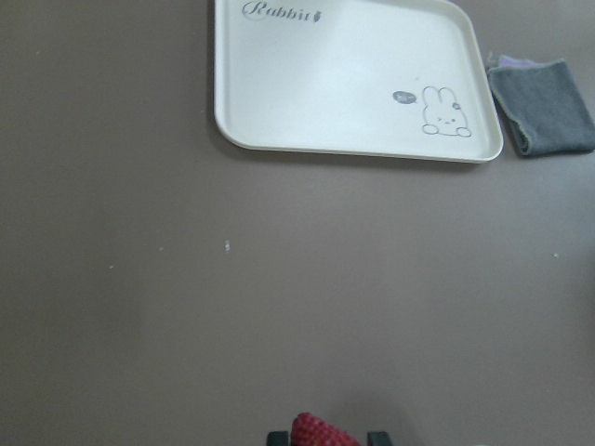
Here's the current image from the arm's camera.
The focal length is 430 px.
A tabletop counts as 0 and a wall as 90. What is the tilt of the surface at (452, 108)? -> 0 degrees
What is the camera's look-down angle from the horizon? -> 63 degrees
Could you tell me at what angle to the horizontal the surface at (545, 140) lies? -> 2 degrees
